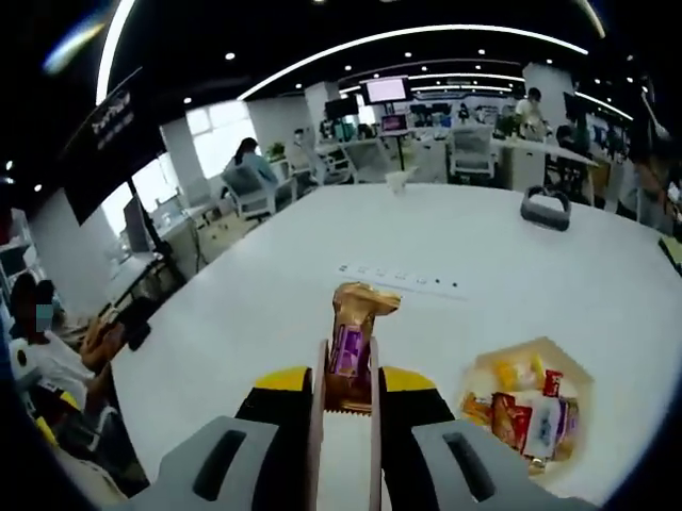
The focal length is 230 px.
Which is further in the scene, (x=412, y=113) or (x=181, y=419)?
(x=412, y=113)

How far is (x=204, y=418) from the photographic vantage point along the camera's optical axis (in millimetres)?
239

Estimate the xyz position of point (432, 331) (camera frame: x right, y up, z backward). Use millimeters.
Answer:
(132, -101, -310)

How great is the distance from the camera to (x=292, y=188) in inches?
80.54

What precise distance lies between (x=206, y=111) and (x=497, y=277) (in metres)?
5.563

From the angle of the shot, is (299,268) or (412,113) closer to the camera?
(299,268)

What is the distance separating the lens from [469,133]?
1874mm

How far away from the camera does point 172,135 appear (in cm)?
295.5

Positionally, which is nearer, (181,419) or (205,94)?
(181,419)

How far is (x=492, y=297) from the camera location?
325 mm

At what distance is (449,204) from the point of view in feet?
2.140

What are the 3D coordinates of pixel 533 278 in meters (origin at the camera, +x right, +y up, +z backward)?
(0.367, -0.028, -0.324)

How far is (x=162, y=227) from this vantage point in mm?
1761

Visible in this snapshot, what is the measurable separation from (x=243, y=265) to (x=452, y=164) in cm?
242.7

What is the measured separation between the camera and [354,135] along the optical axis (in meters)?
3.396

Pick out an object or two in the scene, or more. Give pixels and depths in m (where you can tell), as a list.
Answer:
- shallow container [530,410]
- power strip [396,281]: 0.419 m
- dark bag [544,209]
- seated person [49,357]
- white table [298,277]: 0.500 m

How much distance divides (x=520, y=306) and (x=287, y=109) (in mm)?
6555

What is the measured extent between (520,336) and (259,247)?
70.6 centimetres
